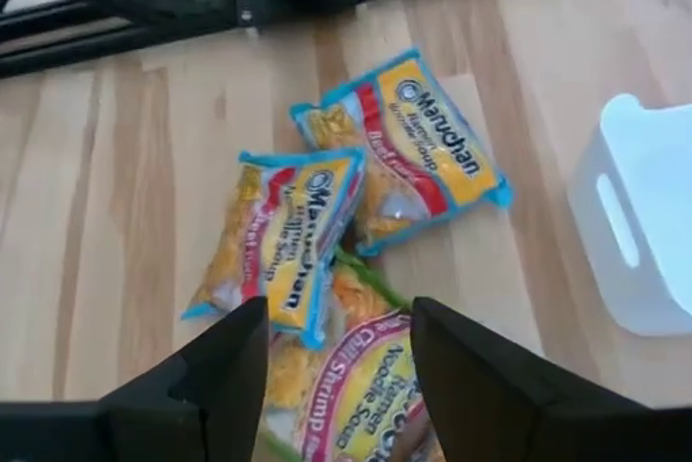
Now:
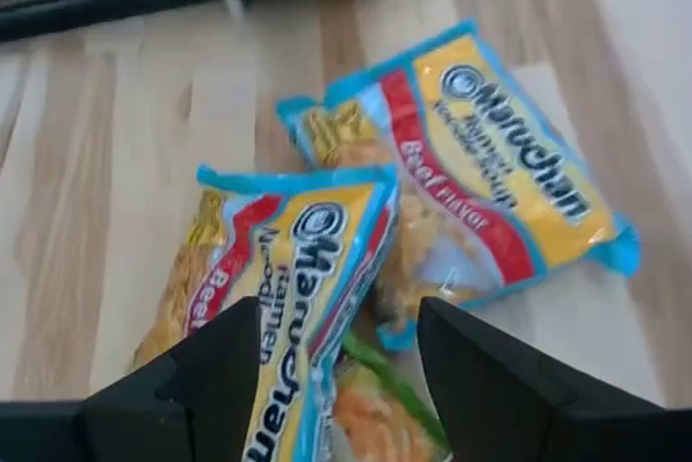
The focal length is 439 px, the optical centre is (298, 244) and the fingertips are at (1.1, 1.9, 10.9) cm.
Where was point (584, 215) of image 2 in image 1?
[477, 173]
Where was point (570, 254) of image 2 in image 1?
[469, 198]
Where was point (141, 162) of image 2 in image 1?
[194, 148]
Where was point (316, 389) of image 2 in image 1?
[321, 270]
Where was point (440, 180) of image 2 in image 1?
[392, 154]
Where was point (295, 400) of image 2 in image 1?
[309, 273]
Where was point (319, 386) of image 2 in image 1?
[322, 269]
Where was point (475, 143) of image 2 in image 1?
[415, 131]
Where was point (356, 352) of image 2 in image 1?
[342, 258]
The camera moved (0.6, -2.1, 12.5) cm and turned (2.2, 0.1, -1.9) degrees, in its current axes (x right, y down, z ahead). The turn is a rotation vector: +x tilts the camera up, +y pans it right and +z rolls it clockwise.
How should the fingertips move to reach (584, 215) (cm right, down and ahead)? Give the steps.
Same point in image 1: (477, 173)
Lens distortion: small
Corrected for the turn = (477, 173) rotated by (-2.2, -0.1, 1.9) degrees = (477, 196)
Parallax in x = 477 - 584 = -107 px
Pixels from centre = 477 - 298 = 179 px
Depth = (focal length × move right - pixels from centre × move ahead) / parallax = (439 × 0.6 - 179 × 12.5) / (-107) = (263.4 - 2237.5) / (-107) = -1974.1 / (-107) = 18.4 cm
Right of the camera = (x - centre x) × depth / focal length = (584 - 298) × 18.4 / 439 = 12.0 cm
Down from the camera = (y - centre y) × depth / focal length = (215 - 244) × 18.4 / 439 = -1.2 cm
Offset = (right, down, depth) - fingertips = (12.0, -1.2, 18.4) - (1.1, 1.9, 10.9) = (10.9, -3.1, 7.5) cm
Between the fingers? no
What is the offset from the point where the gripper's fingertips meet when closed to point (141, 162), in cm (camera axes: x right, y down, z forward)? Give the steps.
Same point in image 1: (194, 148)
Lens distortion: small
Corrected for the turn = (194, 148) rotated by (-2.2, -0.1, 1.9) degrees = (197, 162)
Parallax in x = 197 - 141 = 56 px
Pixels from centre = 197 - 298 = -101 px
Depth = (focal length × move right - pixels from centre × move ahead) / parallax = (439 × 0.6 - (-101) × 12.5) / 56 = (263.4 - (-1262.5)) / 56 = 1525.9 / 56 = 27.2 cm
Right of the camera = (x - centre x) × depth / focal length = (141 - 298) × 27.2 / 439 = -9.7 cm
Down from the camera = (y - centre y) × depth / focal length = (162 - 244) × 27.2 / 439 = -5.1 cm
Offset = (right, down, depth) - fingertips = (-9.7, -5.1, 27.2) - (1.1, 1.9, 10.9) = (-10.8, -7.0, 16.3) cm
Between the fingers? no
